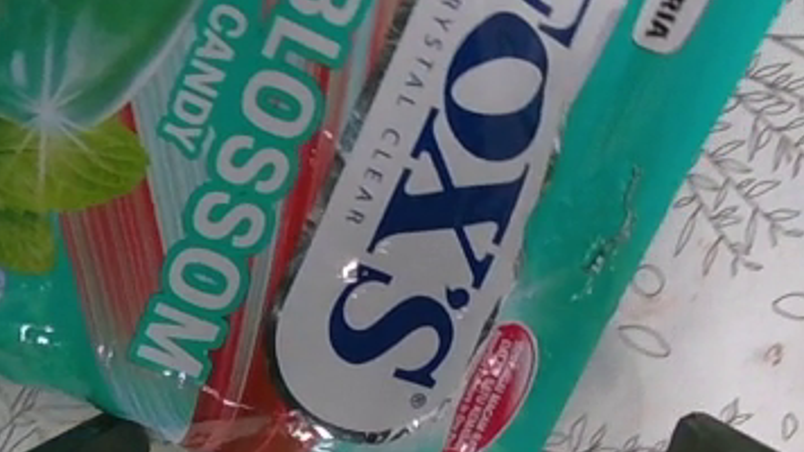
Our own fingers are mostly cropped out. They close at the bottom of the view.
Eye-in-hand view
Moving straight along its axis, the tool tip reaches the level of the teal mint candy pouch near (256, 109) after 1.5 cm.
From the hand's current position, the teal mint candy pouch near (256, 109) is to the left.
